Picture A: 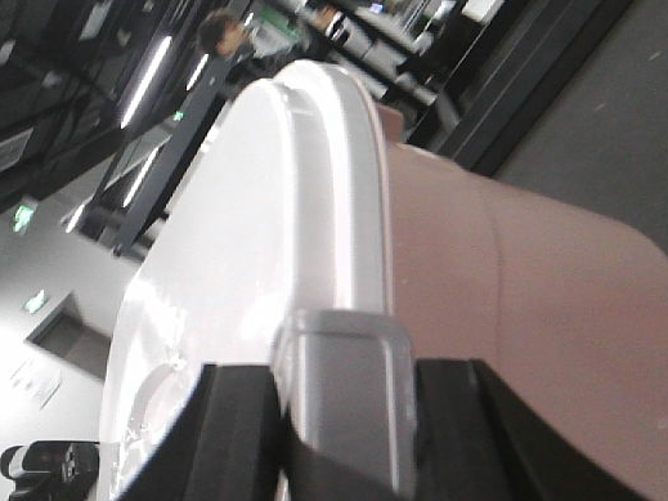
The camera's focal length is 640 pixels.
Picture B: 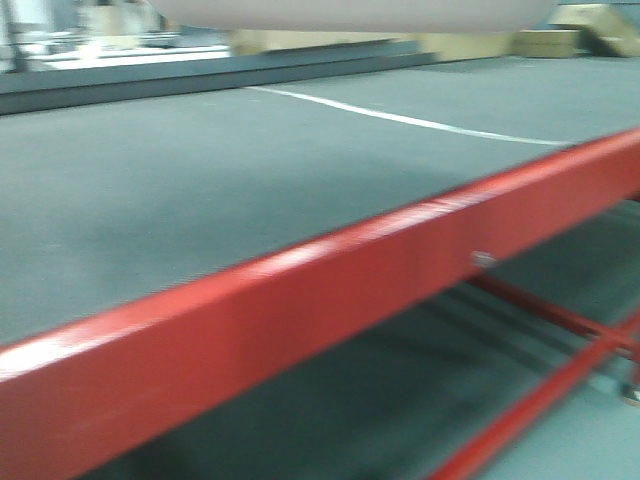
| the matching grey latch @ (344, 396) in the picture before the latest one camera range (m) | 0.101 |
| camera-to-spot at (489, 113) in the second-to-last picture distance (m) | 0.923 |
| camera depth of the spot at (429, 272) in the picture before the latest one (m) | 0.157 |
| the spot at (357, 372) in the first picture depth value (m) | 0.105 |
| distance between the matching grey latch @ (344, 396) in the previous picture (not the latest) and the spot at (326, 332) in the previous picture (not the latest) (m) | 0.012 |
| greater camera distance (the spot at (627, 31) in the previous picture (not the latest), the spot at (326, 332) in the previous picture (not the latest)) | spot at (627, 31) in the previous picture (not the latest) |
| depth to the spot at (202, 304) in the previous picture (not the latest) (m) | 0.204 |
